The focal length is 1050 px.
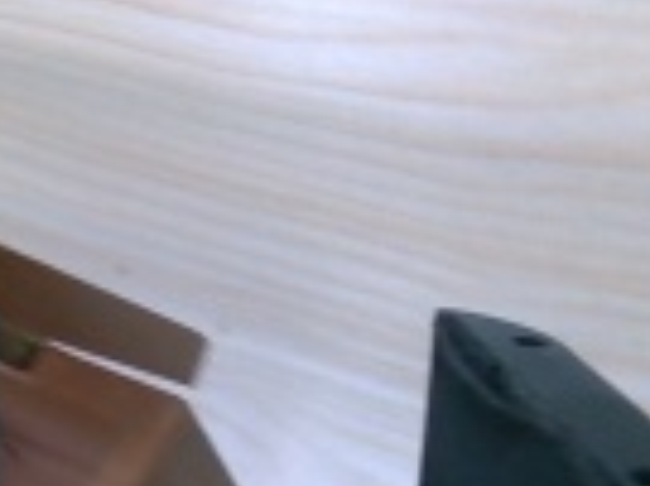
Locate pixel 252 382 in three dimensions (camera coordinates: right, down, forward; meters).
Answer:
(-0.016, 0.030, 0.227)

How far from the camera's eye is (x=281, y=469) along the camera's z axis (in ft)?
0.703

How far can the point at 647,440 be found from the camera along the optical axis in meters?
0.081

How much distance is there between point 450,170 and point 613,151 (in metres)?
0.034

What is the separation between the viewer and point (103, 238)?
0.849 feet

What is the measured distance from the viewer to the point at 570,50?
0.872 feet

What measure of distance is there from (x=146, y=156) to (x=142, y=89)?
2.5 centimetres

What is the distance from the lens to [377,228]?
9.67 inches

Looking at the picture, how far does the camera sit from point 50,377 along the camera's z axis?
0.569ft

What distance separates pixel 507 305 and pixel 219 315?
0.205ft

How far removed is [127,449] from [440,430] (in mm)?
75

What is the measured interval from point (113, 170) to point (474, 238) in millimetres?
94

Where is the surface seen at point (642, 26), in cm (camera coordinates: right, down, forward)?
(7.1, -4.9, 26.6)

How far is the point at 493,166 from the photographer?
0.821 feet

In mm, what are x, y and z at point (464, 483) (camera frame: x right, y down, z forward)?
(12, 22, 96)

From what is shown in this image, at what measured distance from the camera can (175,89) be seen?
0.934 ft

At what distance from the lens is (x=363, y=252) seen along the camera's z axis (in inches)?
9.56
